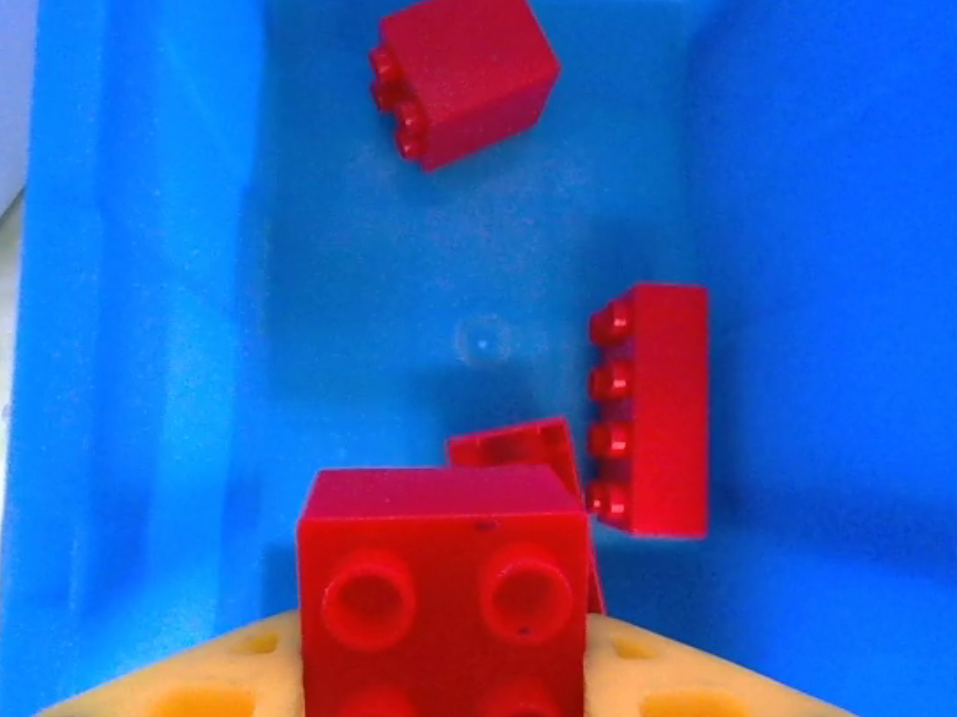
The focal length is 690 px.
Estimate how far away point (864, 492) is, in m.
0.134
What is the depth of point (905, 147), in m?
0.126
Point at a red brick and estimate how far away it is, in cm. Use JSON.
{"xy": [446, 647], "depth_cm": 7.3}
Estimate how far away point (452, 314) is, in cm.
20.4
